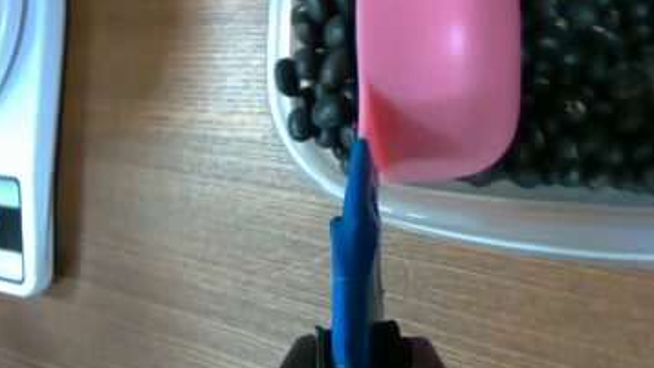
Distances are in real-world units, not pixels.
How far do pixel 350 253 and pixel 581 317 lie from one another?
14.6 cm

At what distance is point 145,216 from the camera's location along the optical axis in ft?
0.974

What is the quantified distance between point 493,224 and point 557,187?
0.129 feet

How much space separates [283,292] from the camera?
26.0cm

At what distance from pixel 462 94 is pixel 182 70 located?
0.192 metres

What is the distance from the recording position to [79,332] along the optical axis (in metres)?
0.319

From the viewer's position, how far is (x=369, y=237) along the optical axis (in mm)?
91

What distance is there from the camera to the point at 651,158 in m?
0.158

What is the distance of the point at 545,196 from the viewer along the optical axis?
177mm

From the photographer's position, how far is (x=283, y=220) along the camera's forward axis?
10.21 inches

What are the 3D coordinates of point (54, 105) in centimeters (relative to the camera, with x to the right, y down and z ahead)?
(-13.9, -4.1, 31.1)

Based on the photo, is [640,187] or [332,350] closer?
[332,350]

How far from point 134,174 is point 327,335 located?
0.759ft

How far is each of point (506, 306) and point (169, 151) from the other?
17.0 cm

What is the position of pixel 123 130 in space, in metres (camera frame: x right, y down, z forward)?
(-0.101, -0.027, 0.303)

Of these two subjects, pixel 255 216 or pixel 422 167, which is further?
pixel 255 216

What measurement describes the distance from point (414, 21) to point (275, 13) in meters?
0.061

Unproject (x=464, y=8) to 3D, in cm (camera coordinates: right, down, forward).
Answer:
(2.9, -3.7, 12.0)

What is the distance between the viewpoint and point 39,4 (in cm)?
29.9

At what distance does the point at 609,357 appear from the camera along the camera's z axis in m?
0.198

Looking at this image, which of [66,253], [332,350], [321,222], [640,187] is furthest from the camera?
[66,253]

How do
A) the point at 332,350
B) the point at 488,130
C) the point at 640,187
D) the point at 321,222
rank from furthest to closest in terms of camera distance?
the point at 321,222, the point at 640,187, the point at 488,130, the point at 332,350

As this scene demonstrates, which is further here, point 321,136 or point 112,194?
point 112,194
